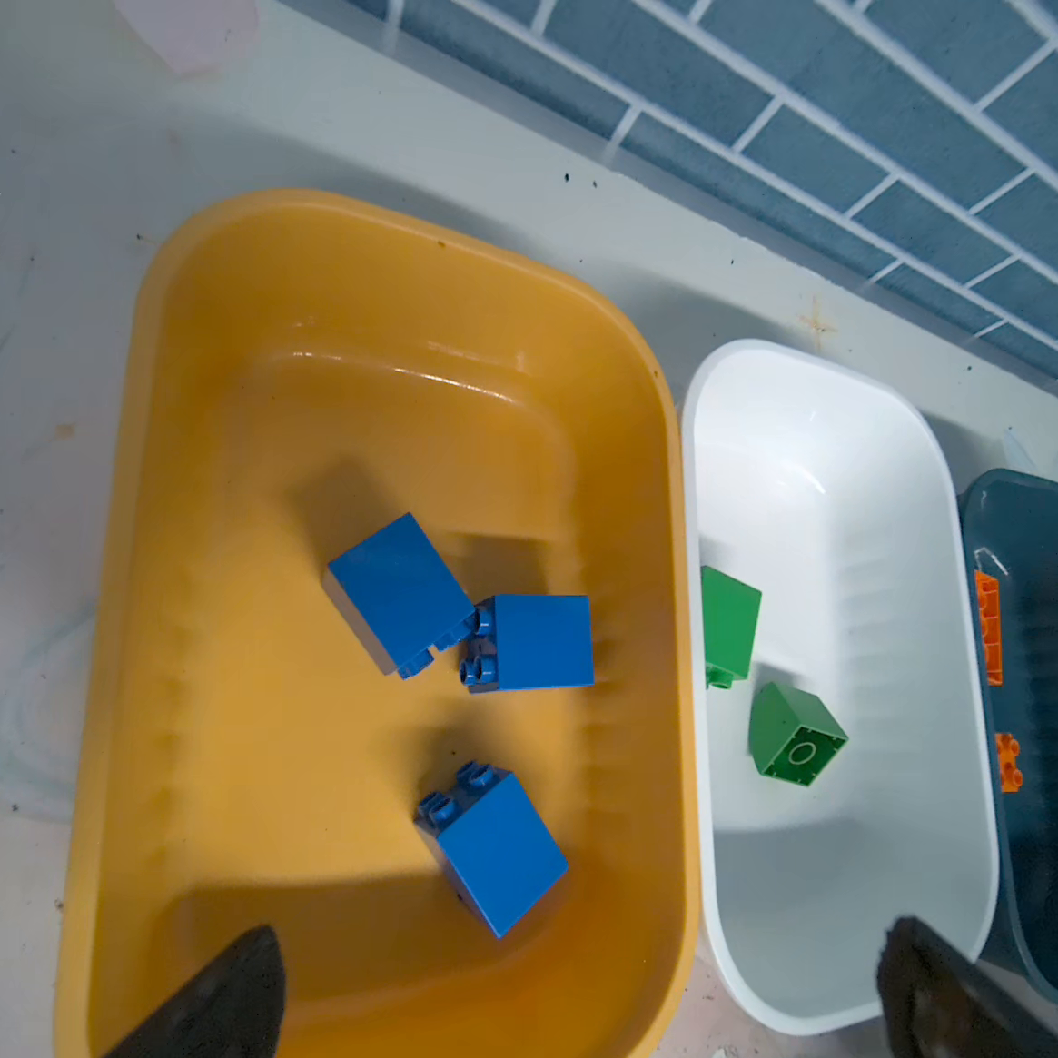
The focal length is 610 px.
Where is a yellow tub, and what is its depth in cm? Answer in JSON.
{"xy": [369, 369], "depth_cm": 23.6}
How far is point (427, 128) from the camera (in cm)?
27.3
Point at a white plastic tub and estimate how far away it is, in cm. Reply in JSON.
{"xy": [823, 516], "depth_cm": 33.9}
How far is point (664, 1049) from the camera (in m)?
0.256
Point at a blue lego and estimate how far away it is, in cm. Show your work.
Location: (484, 830)
Edges: (446, 873), (538, 817)
Apparent size = √((538 − 446)² + (873 − 817)²) = 108 px
Physical size ≈ 3.3 cm
Distance = focal length × physical size / apparent size = 610 × 3.3 / 108 = 18.6 cm
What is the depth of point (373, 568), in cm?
19.7
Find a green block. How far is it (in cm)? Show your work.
Location: (798, 739)
Edges: (750, 722), (840, 748)
Apparent size = √((840 − 750)² + (748 − 722)²) = 94 px
Physical size ≈ 4.2 cm
Distance = focal length × physical size / apparent size = 610 × 4.2 / 94 = 27.3 cm
